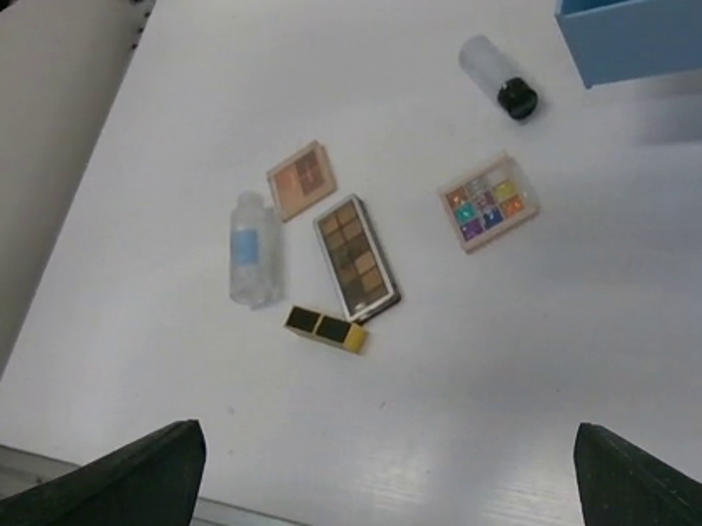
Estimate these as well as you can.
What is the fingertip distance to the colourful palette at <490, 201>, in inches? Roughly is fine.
18 inches
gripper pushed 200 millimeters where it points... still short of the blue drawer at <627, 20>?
yep
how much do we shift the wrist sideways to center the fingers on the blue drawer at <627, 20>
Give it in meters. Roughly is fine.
0.14 meters right
